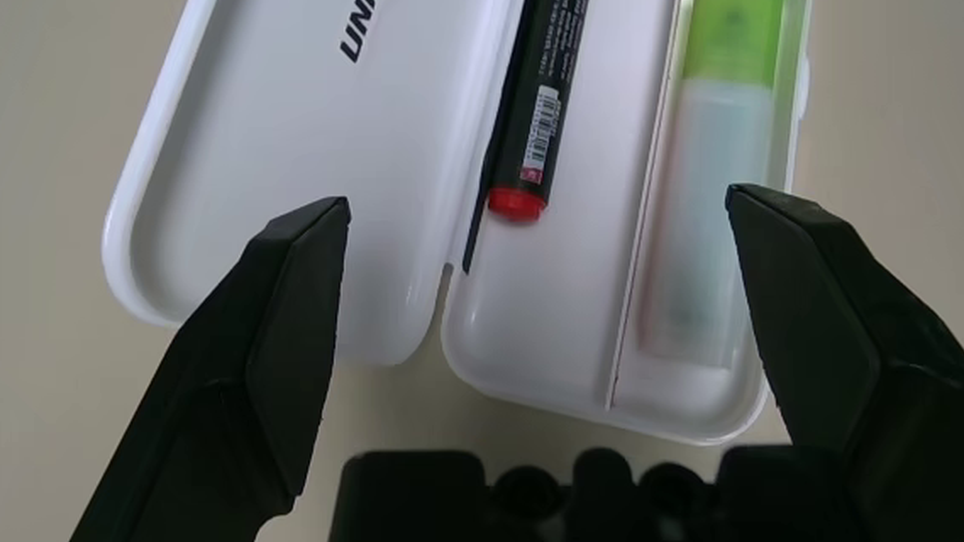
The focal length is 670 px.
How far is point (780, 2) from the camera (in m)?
0.20
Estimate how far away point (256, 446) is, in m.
0.08
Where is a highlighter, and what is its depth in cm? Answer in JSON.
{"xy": [707, 170], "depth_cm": 18.7}
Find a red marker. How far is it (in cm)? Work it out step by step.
Position in the image: (541, 46)
Opposite edges: (530, 37), (578, 47)
Span in the image = sqrt((578 - 530)**2 + (47 - 37)**2) = 49 px
True span ~ 1.5 cm
Depth = focal length * true span / span in the image = 670 * 1.5 / 49 = 20.5 cm
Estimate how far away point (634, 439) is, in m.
0.18
